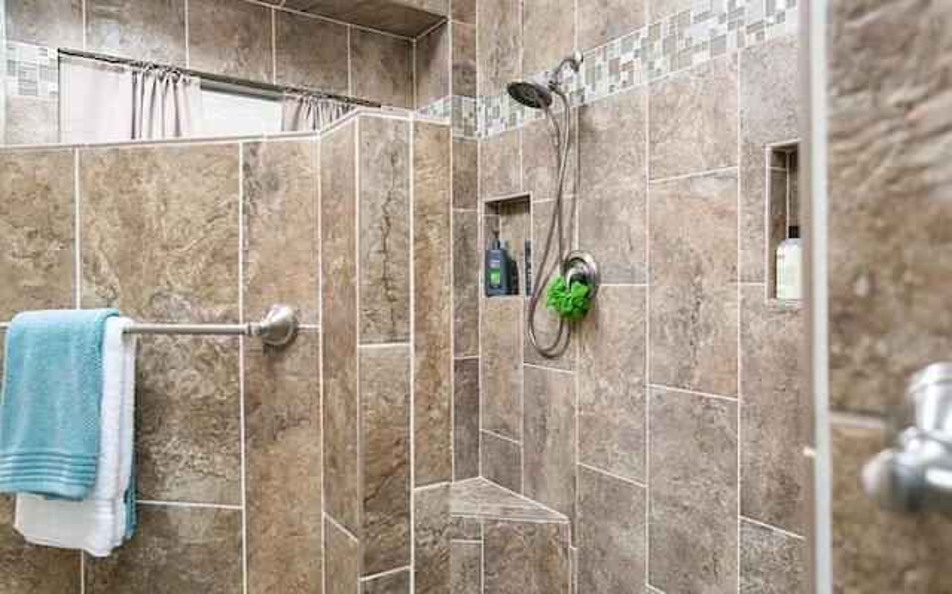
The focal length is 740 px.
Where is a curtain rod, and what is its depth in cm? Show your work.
Position in the image: (226, 79)
Endpoints: (60, 49), (381, 106)
Apparent size = √((381 − 60)² + (106 − 49)²) = 326 px
Real size ≈ 136.0 cm
Depth = focal length × real size / apparent size = 740 × 136.0 / 326 = 308.7 cm
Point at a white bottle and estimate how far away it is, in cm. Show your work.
Position in the image: (790, 267)
Endpoints: (789, 299), (792, 227)
Apparent size = √((792 − 789)² + (299 − 227)²) = 72 px
Real size ≈ 19.2 cm
Depth = focal length × real size / apparent size = 740 × 19.2 / 72 = 197.3 cm
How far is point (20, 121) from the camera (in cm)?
262.3
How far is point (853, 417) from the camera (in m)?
0.735
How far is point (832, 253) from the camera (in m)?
0.747
